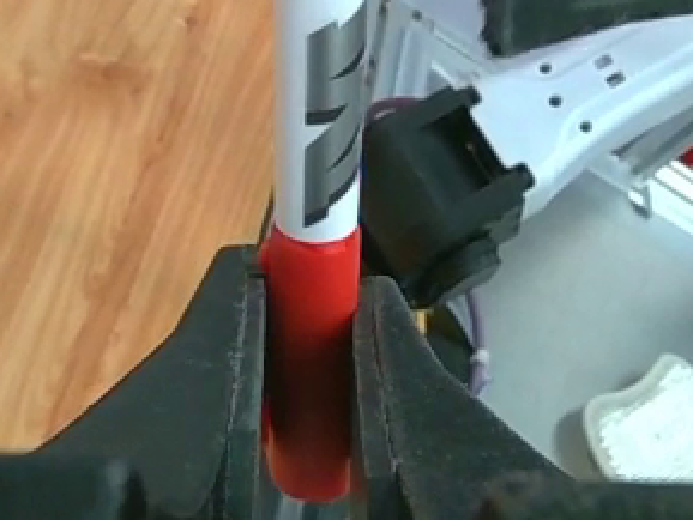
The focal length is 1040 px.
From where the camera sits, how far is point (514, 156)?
47.7cm

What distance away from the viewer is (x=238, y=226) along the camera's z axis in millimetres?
581

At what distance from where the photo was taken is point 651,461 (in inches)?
25.48

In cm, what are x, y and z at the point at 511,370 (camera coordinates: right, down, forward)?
(10.1, 6.6, 65.0)

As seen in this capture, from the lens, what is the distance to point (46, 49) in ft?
1.86

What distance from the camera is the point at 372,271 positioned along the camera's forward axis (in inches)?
20.07

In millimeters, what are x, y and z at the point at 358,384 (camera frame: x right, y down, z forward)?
(1, 12, 105)

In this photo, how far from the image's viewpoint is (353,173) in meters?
0.12

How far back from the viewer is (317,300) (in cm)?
11.8

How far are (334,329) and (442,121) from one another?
375mm

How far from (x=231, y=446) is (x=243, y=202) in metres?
0.51

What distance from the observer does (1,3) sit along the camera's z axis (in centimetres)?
56.6

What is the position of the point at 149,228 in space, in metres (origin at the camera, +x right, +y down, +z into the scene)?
(-0.104, -0.017, 0.544)

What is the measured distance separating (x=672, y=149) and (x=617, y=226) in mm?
85

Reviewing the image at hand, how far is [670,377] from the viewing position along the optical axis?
69.9 cm

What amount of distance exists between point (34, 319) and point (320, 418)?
1.245ft
